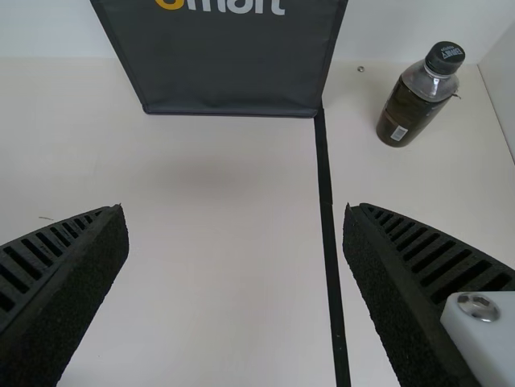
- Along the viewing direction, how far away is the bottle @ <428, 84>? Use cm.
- 40 centimetres.
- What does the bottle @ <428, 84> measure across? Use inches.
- 3 inches.
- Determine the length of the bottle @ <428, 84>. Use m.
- 0.16 metres.
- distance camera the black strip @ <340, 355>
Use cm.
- 38 centimetres.
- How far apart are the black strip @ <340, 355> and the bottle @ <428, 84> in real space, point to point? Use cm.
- 36 centimetres.
